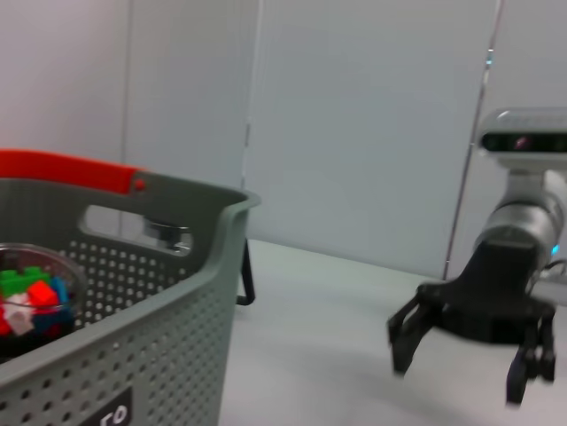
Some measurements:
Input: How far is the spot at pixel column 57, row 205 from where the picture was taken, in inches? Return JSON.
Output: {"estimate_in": 18.6}
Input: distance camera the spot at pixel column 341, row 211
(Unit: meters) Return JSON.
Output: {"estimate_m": 0.945}
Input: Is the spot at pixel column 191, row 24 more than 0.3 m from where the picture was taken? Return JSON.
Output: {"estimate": true}
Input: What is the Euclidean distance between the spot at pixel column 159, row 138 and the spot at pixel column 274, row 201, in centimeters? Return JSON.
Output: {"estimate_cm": 33.3}
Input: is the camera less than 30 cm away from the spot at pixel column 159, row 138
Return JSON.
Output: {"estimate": false}
